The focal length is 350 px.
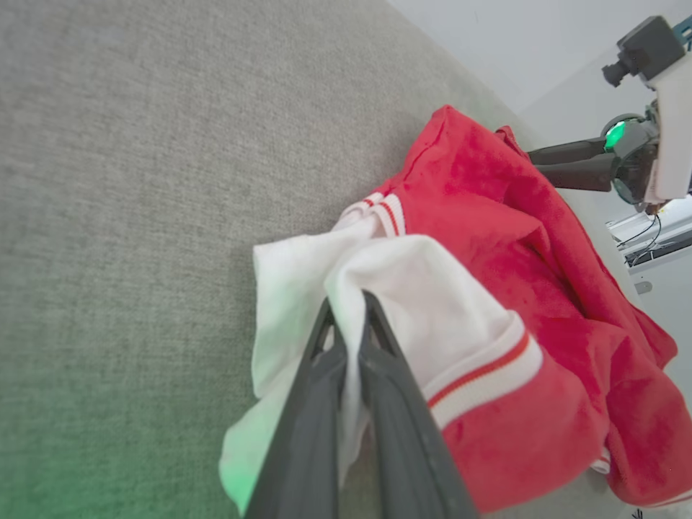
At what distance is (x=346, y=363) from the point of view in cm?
7.7

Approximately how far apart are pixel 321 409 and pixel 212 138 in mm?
97

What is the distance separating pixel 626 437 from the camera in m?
0.216

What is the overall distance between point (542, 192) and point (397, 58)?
12.2 cm

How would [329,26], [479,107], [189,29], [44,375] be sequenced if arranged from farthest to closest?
[479,107], [329,26], [189,29], [44,375]

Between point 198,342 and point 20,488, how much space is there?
4.7 centimetres

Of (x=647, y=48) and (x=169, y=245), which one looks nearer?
(x=169, y=245)

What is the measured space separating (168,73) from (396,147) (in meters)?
0.107

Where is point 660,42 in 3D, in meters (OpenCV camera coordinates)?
(0.210, -0.145, 0.221)

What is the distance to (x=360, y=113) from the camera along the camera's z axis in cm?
17.4

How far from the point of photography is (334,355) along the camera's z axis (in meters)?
0.077

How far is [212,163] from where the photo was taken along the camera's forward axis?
0.388ft

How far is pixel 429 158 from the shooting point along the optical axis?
0.164m

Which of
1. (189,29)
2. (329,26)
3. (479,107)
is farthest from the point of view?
(479,107)

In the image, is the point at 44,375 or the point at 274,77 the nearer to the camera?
the point at 44,375

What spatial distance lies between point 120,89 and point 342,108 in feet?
0.301

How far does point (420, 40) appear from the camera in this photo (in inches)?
10.19

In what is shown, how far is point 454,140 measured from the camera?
0.606 feet

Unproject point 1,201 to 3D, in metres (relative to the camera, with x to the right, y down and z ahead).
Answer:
(-0.083, -0.014, 0.084)

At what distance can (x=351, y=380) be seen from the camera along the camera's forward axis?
0.255 ft

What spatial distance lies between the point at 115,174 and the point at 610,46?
0.787 m

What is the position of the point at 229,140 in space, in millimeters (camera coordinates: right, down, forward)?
(-41, -42, 125)

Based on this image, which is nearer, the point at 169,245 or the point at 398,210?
the point at 169,245
